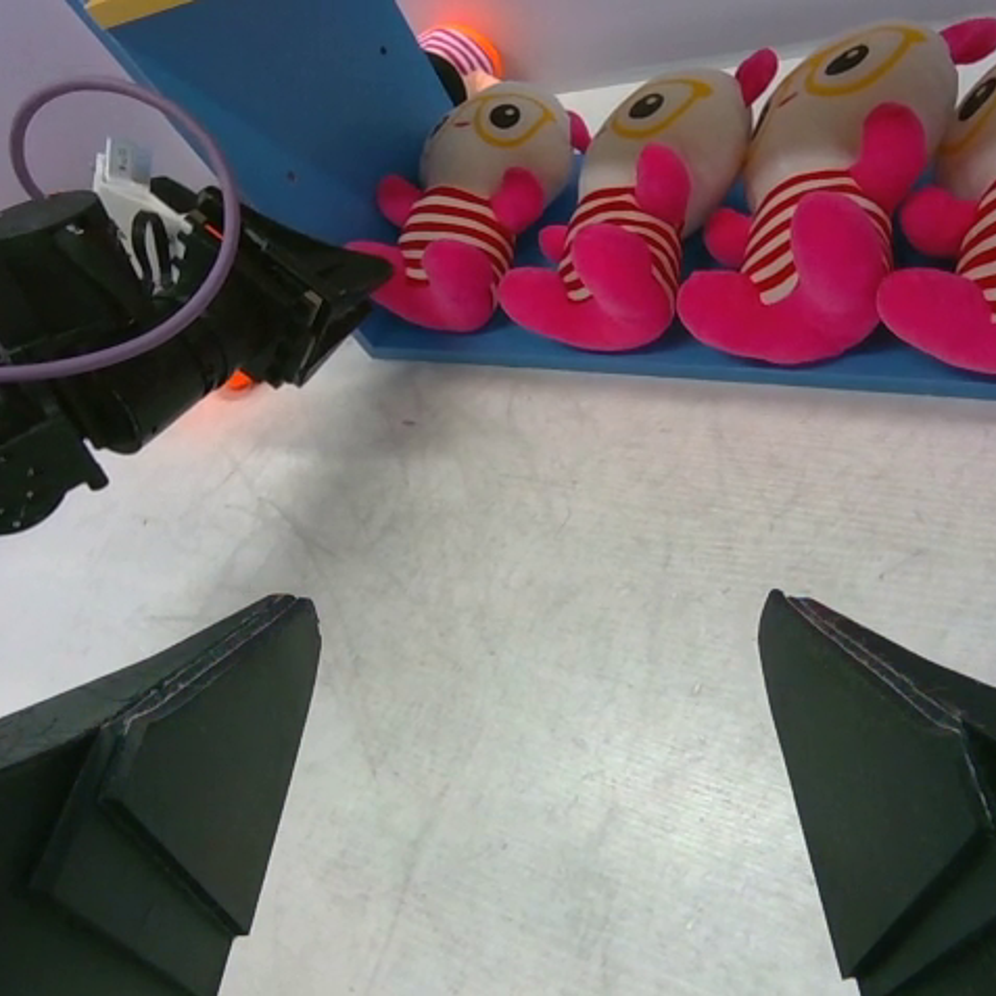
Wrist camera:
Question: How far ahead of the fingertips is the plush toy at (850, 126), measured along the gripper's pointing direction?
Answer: approx. 31.2 cm

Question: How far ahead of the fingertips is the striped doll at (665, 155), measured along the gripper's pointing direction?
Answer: approx. 33.1 cm

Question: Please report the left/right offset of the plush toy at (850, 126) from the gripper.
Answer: right: 15.5 cm

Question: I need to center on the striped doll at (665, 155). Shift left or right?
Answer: right

